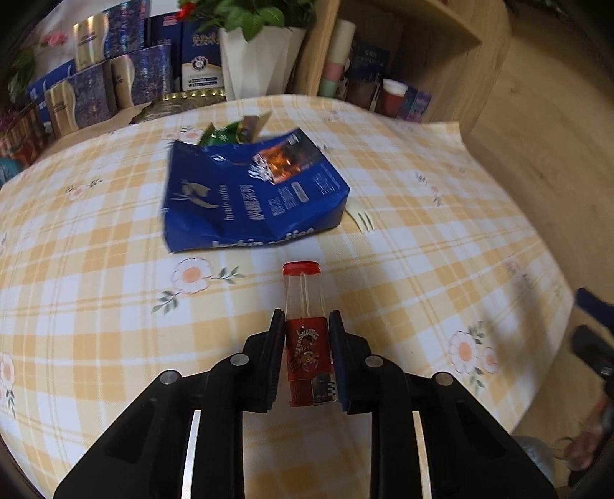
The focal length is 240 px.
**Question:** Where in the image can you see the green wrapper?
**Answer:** column 218, row 134

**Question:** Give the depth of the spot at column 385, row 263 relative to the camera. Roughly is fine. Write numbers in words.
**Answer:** twenty centimetres

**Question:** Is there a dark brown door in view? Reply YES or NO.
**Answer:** NO

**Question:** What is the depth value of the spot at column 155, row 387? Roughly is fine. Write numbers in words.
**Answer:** six centimetres

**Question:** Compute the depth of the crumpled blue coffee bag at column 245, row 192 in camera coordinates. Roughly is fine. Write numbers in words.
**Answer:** nineteen centimetres

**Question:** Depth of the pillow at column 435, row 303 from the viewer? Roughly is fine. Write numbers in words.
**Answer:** not in this picture

